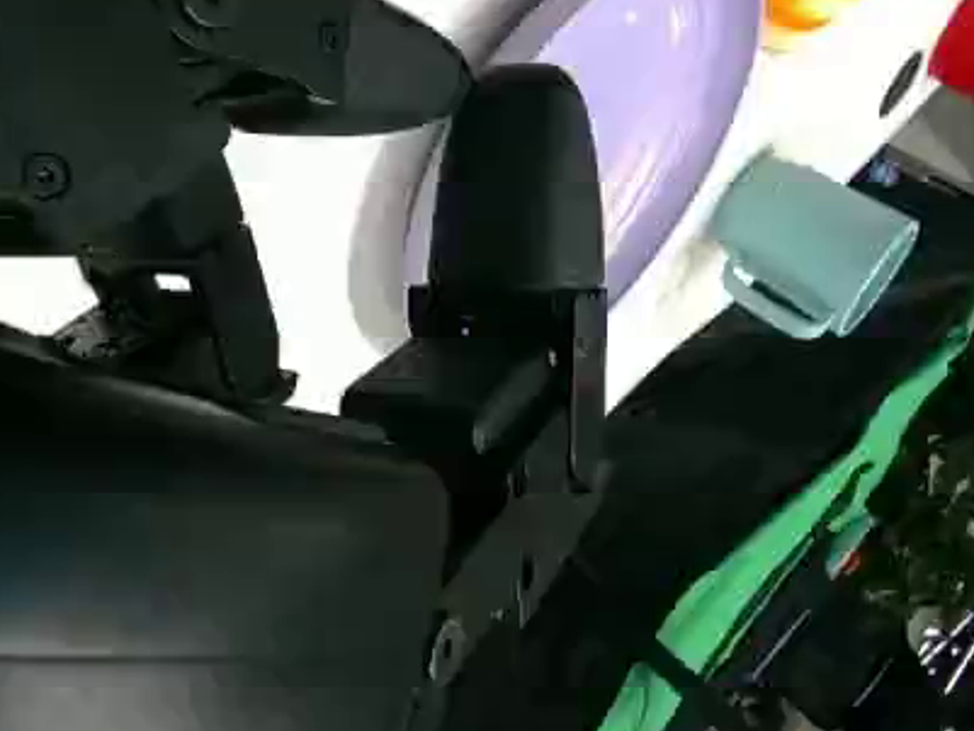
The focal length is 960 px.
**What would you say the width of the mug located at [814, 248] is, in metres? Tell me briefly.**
Width-wise, the mug located at [814, 248] comes in at 0.109 metres.

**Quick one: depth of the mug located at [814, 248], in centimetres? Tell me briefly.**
Along the camera's viewing axis, the mug located at [814, 248] is 53.0 centimetres out.

